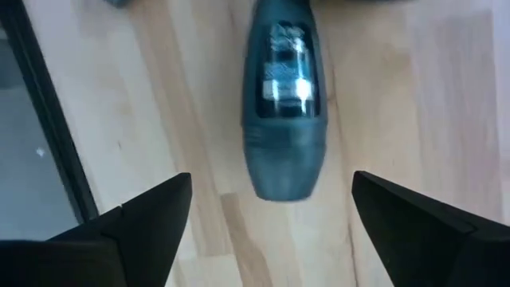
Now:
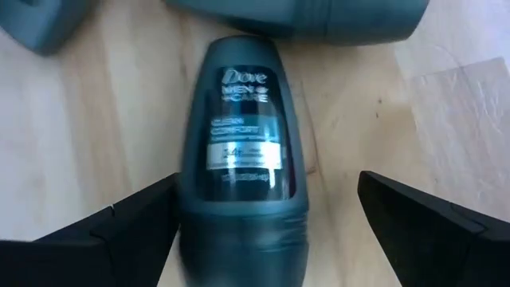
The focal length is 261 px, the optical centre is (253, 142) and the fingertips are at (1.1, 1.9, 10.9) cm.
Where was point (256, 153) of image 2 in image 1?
[293, 87]
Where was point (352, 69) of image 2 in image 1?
[368, 20]
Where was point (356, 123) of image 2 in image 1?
[367, 65]
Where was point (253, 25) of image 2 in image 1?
out of view
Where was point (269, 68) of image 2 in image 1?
[304, 23]
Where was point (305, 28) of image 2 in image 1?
out of view
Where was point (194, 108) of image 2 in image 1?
[249, 53]
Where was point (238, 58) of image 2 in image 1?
[281, 14]
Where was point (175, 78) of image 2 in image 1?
[225, 23]
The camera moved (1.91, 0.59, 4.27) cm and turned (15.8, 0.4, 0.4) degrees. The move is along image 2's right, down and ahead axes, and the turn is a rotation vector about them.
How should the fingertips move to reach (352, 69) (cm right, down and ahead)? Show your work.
Same point in image 1: (368, 20)
Lens distortion: small
Corrected for the turn = (368, 20) rotated by (-15.8, -0.4, -0.4) degrees = (356, 99)
Parallax in y = 99 − 69 = 30 px
Pixels from centre = 99 − 142 = -43 px
Depth = (focal length × move down − pixels from centre × move ahead) / parallax = (261 × 0.59 − (-43) × 4.27) / 30 = (153.99 − (-183.61)) / 30 = 337.6 / 30 = 11.3 cm
Right of the camera = (x − centre x) × depth / focal length = (352 − 253) × 11.3 / 261 = 4.3 cm
Down from the camera = (y − centre y) × depth / focal length = (69 − 142) × 11.3 / 261 = -3.2 cm
Offset = (right, down, depth) − fingertips = (4.3, -3.2, 11.3) − (1.1, 1.9, 10.9) = (3.2, -5.1, 0.4) cm
If I closed now, would that point be between the fingertips? no
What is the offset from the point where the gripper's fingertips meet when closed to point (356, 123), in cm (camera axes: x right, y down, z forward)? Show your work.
Same point in image 1: (367, 65)
Lens distortion: small
Corrected for the turn = (367, 65) rotated by (-15.8, -0.4, -0.4) degrees = (360, 138)
Parallax in y = 138 − 123 = 15 px
Pixels from centre = 138 − 142 = -4 px
Depth = (focal length × move down − pixels from centre × move ahead) / parallax = (261 × 0.59 − (-4) × 4.27) / 15 = (153.99 − (-17.08)) / 15 = 171.07 / 15 = 11.4 cm
Right of the camera = (x − centre x) × depth / focal length = (356 − 253) × 11.4 / 261 = 4.5 cm
Down from the camera = (y − centre y) × depth / focal length = (123 − 142) × 11.4 / 261 = -0.8 cm
Offset = (right, down, depth) − fingertips = (4.5, -0.8, 11.4) − (1.1, 1.9, 10.9) = (3.4, -2.7, 0.5) cm
If I closed now, would that point be between the fingertips? no
